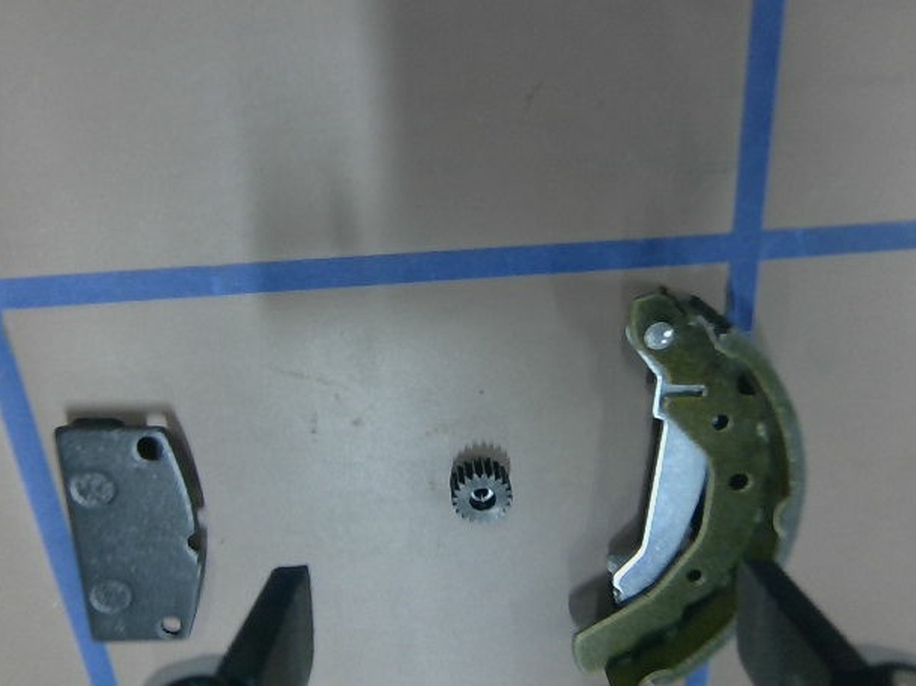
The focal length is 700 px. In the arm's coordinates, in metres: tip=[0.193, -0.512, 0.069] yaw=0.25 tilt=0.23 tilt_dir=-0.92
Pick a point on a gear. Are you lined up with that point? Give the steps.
Gear: pixel (480, 479)
Spot straight below the gripper: (478, 411)
Gap right in the picture ~ 0.000 m
Gap up in the picture ~ -0.022 m
Picture right, in the arm's axes = (cos(yaw), sin(yaw)) = (cos(0.25), sin(0.25)) = (0.969, 0.247)
Picture up, in the arm's axes = (-sin(yaw), cos(yaw)) = (-0.247, 0.969)
Move = gap right * picture right + gap up * picture up = 0.000 * (0.969, 0.247) + (-0.022) * (-0.247, 0.969) = (0.005, -0.021) m
Target = tip + move = (0.193, -0.512) + (0.005, -0.021) = (0.198, -0.533) m
Distance to move = sqrt(0.005**2 + (-0.021)**2) = 0.022 m
Lined up (within 0.02 m)? 0.022 >= 0.02, so no
